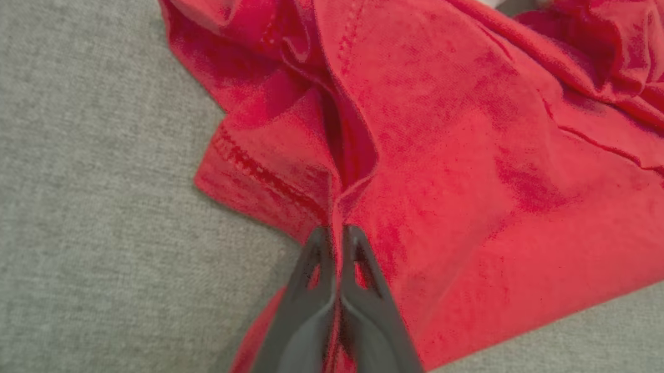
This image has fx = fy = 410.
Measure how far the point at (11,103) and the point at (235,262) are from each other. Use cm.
6.9cm

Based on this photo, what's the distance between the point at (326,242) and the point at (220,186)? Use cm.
3.7cm

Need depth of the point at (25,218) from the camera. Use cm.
9.2cm

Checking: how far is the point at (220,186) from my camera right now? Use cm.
11.4cm

